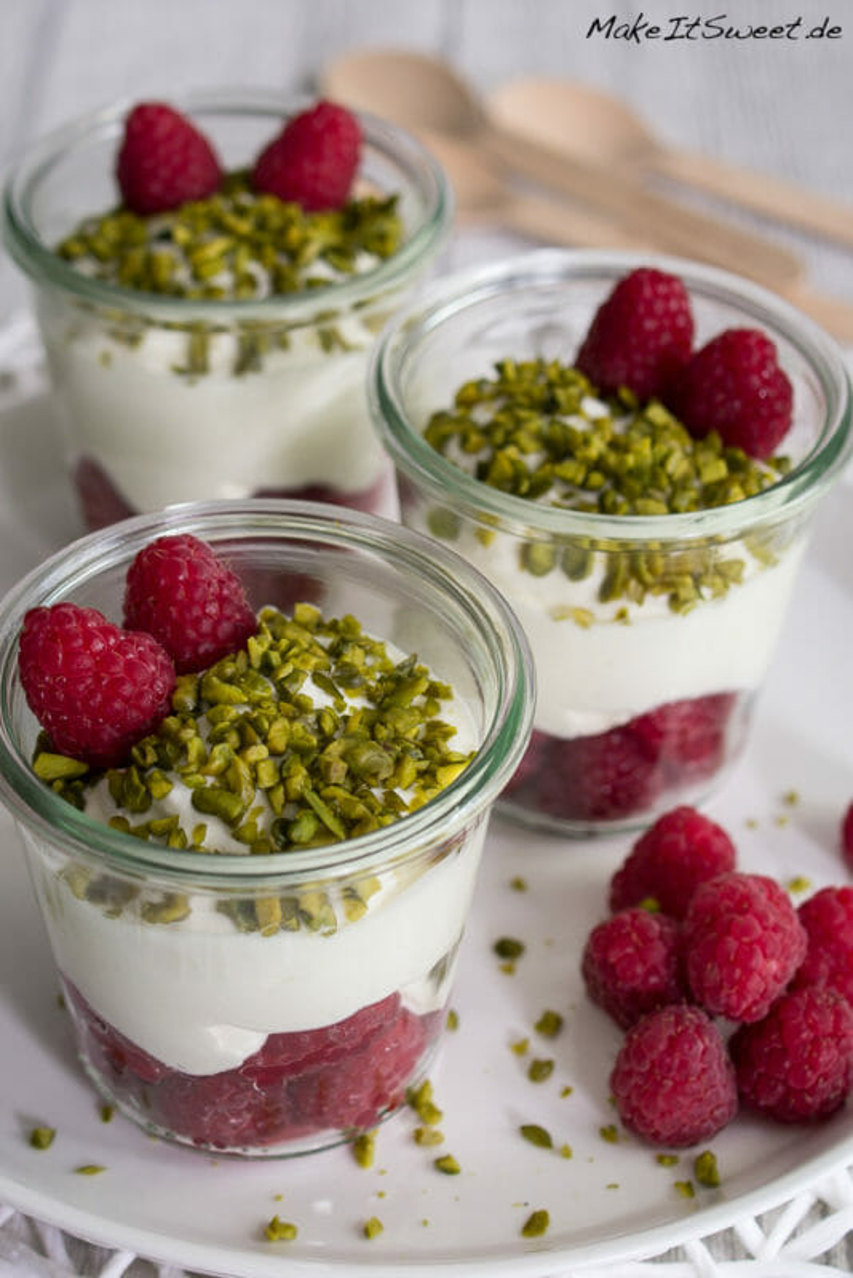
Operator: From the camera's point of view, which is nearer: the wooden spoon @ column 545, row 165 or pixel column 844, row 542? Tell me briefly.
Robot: Going with pixel column 844, row 542.
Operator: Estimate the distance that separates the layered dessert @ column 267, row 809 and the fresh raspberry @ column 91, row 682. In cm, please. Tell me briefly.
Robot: approx 3.3 centimeters
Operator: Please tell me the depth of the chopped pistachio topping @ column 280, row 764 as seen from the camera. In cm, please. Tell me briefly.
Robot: 40.9 centimeters, roughly.
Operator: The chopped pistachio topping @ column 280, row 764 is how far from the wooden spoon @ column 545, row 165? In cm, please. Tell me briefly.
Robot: The distance is about 33.8 centimeters.
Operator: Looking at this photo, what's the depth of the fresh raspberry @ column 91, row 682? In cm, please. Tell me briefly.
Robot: 40.2 centimeters or so.
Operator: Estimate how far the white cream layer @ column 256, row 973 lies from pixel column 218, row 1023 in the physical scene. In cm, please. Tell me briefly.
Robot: Looks like 1.4 centimeters.
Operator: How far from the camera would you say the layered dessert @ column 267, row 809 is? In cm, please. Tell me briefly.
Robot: About 40.3 centimeters from the camera.
